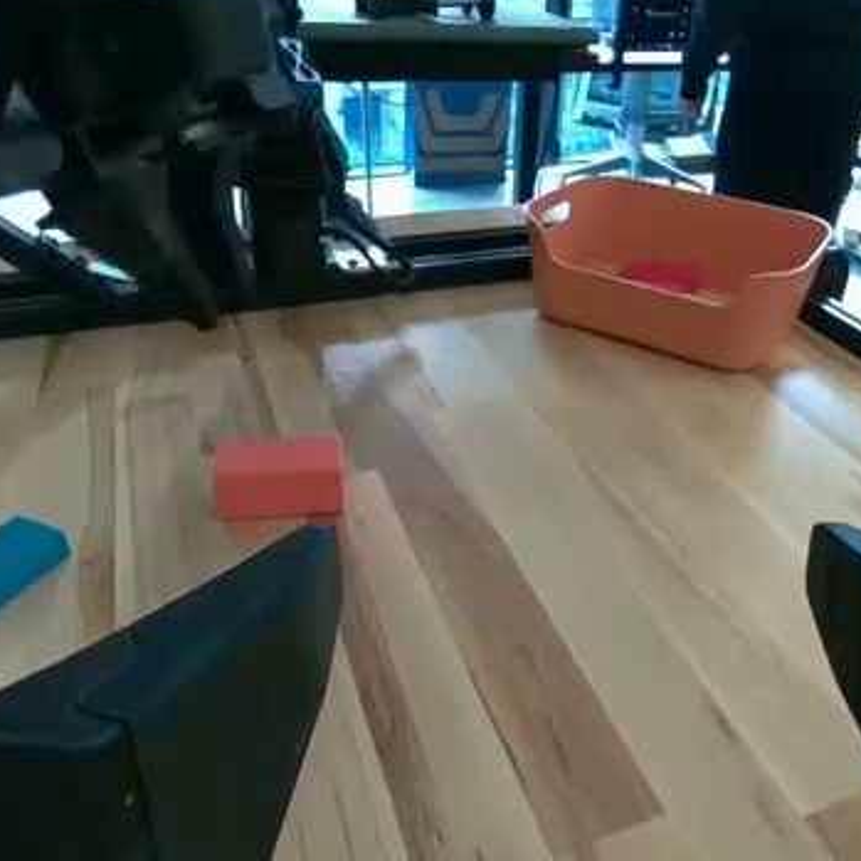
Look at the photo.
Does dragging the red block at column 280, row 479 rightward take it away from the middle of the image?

No

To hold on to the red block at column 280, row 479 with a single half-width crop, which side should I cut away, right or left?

Right

